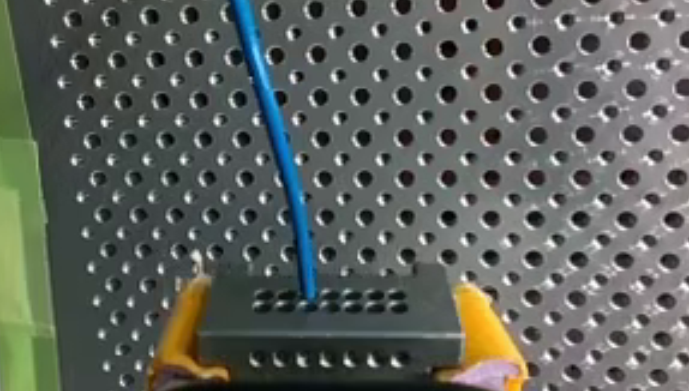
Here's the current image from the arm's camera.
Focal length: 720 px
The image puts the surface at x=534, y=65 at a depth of 32.6 cm.
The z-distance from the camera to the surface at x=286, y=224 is 36.8 cm.
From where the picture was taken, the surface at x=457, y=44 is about 32.9 cm away.
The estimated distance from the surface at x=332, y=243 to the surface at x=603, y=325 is 13.8 cm.
